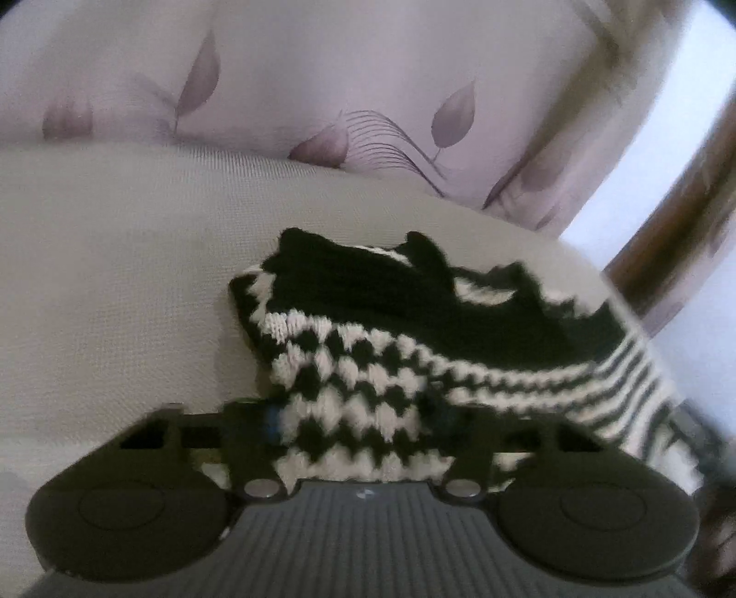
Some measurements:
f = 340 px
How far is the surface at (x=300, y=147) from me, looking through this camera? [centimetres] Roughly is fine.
About 30 centimetres.
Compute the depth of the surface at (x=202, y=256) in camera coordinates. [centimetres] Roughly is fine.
It's 18 centimetres away.
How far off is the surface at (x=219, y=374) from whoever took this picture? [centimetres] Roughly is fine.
Estimated at 14 centimetres.
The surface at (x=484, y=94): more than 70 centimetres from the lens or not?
no
